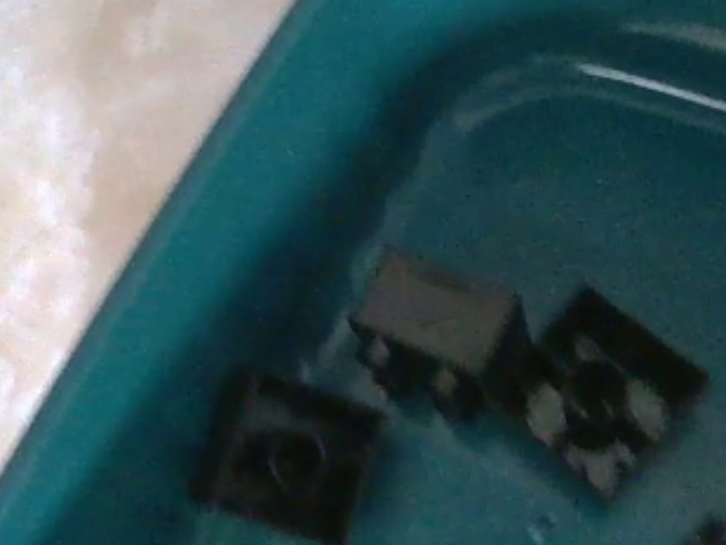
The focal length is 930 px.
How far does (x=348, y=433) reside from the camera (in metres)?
0.199

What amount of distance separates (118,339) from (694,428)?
0.122 metres

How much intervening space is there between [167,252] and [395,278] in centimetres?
4.9

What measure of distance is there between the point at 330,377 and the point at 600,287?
0.067m

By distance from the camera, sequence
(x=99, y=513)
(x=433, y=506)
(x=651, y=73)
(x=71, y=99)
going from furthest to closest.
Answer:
(x=71, y=99) → (x=651, y=73) → (x=433, y=506) → (x=99, y=513)

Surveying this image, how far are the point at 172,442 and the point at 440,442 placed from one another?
0.200 feet

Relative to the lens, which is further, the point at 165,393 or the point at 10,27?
the point at 10,27

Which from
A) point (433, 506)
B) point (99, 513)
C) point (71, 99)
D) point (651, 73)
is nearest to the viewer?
point (99, 513)

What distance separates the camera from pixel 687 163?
22.3 cm

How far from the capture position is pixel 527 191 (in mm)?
231

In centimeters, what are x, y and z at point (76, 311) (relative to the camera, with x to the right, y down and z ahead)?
(-8.0, 1.1, 25.3)

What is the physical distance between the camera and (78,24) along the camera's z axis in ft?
0.963

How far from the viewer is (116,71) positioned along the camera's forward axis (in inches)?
11.11

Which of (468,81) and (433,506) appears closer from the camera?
(433,506)

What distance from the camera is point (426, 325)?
191 mm

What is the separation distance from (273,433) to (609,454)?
7.0cm

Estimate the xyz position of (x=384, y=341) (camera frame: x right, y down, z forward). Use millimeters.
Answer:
(4, 15, 195)

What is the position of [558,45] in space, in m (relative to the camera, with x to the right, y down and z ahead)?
(0.047, -0.054, 0.232)

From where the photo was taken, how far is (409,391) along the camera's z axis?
0.703 feet

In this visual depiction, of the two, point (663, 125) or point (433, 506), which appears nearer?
point (433, 506)

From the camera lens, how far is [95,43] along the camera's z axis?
0.948ft

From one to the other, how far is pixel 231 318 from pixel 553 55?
10.3cm

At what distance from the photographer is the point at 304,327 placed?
22.3 centimetres
